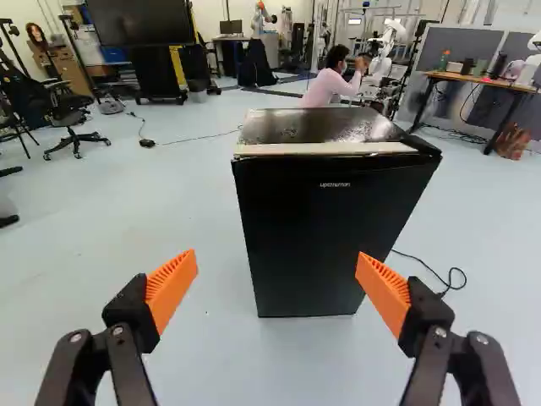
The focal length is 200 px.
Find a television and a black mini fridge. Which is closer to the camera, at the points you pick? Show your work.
Television: at (139, 21), depth ≈ 281.2 cm
Black mini fridge: at (325, 238), depth ≈ 59.3 cm
Comparison: 59.3 < 281.2
Closer to the camera: black mini fridge
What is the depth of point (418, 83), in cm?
276.2
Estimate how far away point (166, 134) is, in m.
2.72
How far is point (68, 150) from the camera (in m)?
2.36
